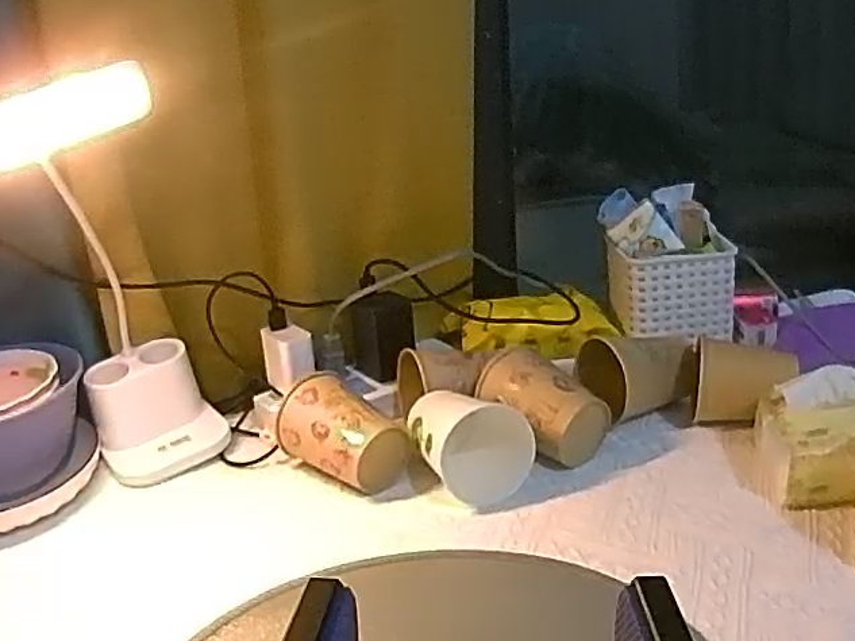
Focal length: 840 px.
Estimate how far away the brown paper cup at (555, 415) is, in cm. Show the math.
Physical size ≈ 10.3 cm
Opposite edges: (488, 362), (597, 448)
Apparent size = √((597 − 488)² + (448 − 362)²) = 139 px
Distance = focal length × physical size ÷ apparent size = 840 × 10.3 ÷ 139 = 62.2 cm
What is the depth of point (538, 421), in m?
0.591
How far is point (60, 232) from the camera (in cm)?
58.4
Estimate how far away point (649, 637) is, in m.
0.106
